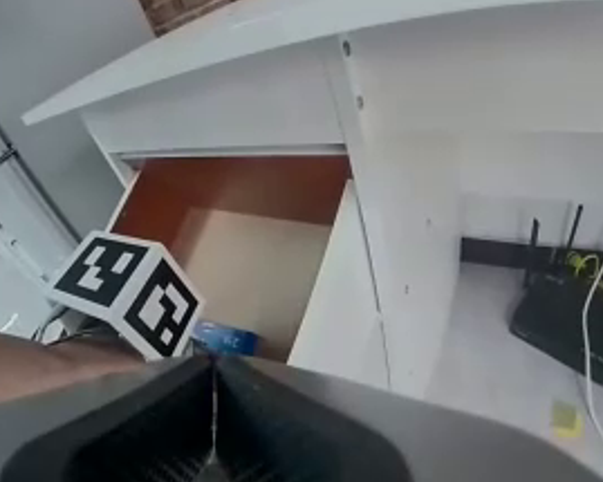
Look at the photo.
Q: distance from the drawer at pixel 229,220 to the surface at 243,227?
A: About 2.5 cm apart.
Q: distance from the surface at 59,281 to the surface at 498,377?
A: About 85.5 cm apart.
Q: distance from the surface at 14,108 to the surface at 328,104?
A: About 65.9 cm apart.
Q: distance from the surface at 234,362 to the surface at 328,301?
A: About 13.9 cm apart.
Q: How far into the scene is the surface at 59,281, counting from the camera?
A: Looks like 20.5 cm.
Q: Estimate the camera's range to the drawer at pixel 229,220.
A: Estimated at 40.6 cm.
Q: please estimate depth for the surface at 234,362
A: 10.4 cm or so.
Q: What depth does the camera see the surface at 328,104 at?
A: I'd estimate 18.5 cm.
